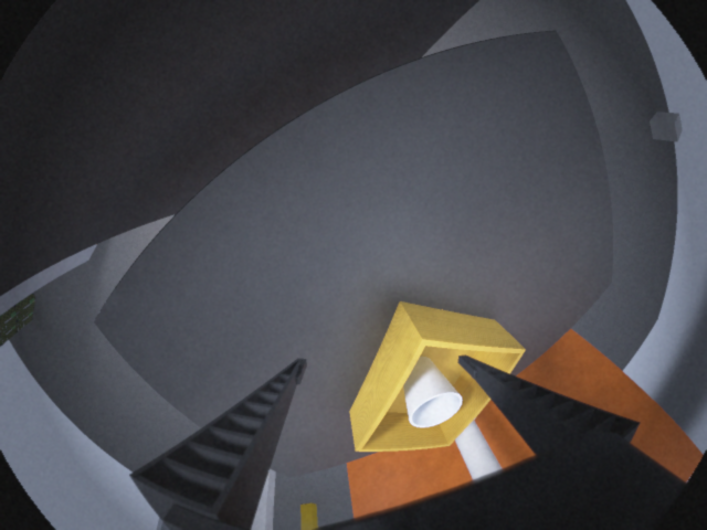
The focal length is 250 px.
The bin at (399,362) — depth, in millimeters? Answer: About 254 millimeters
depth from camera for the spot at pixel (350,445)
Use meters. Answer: About 0.404 meters
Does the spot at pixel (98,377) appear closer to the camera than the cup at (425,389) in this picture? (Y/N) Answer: N
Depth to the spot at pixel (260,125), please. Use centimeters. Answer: About 51.1 centimeters
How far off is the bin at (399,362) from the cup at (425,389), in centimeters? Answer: About 5.7 centimeters
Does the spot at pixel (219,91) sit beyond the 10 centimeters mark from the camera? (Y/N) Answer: Y
